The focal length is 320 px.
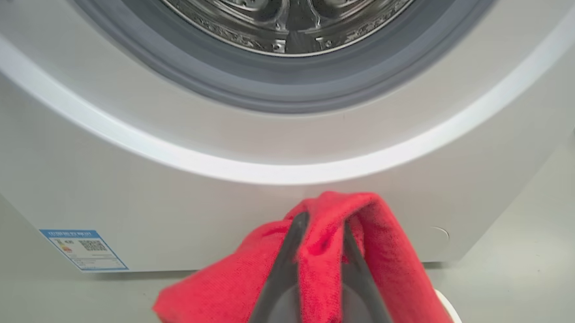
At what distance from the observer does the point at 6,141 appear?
11.79 inches

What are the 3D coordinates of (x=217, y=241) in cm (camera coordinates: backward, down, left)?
(-41.9, 10.4, 8.8)

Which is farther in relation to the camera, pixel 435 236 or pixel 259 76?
pixel 435 236

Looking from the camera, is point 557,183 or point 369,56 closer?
point 369,56

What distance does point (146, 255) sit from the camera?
17.58 inches

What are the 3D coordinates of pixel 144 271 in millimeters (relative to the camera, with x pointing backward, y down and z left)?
(-484, 161, 206)

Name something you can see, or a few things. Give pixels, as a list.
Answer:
- red garment [391,280]

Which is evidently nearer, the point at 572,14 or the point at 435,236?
the point at 572,14

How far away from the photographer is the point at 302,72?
11.03 inches

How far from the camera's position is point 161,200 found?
14.08 inches

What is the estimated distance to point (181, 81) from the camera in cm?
27.3

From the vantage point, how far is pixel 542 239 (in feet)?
1.750

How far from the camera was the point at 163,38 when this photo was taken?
0.253 metres

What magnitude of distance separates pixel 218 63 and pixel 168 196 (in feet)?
0.518

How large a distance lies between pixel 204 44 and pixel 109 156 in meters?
0.136

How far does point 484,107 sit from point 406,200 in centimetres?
13.5

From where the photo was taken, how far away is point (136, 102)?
29.0 centimetres

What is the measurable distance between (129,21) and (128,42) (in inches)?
0.63
